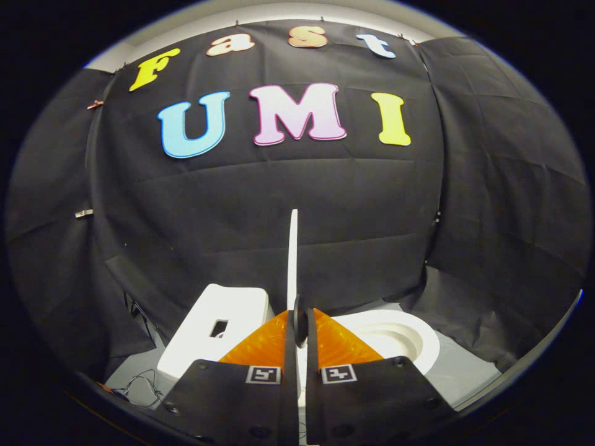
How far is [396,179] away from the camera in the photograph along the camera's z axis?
81.8cm

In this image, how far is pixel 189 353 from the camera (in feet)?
0.91

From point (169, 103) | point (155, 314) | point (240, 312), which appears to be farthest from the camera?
point (155, 314)

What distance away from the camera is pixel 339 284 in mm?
1000

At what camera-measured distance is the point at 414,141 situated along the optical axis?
757 mm

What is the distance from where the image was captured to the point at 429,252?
39.00 inches

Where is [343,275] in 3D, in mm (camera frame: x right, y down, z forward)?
(234, 309, 980)

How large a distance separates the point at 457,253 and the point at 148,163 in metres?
1.61

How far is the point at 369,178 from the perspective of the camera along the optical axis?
81.0 centimetres

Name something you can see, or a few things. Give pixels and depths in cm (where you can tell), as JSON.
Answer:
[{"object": "black cloth wall", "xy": [272, 205], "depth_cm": 81.7}, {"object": "toilet lid", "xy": [292, 254]}, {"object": "bowl", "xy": [396, 338], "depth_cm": 53.6}, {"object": "pale floor", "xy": [471, 371]}]

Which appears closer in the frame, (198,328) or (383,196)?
(198,328)

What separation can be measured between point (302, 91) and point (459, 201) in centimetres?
94.7

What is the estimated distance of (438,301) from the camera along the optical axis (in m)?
0.92

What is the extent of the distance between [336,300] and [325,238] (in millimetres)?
459

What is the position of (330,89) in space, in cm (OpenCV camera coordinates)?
(14.0, -67.4, 67.3)

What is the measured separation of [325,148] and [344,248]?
52.3 centimetres

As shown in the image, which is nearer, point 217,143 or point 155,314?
point 217,143

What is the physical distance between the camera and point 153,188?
2.366ft
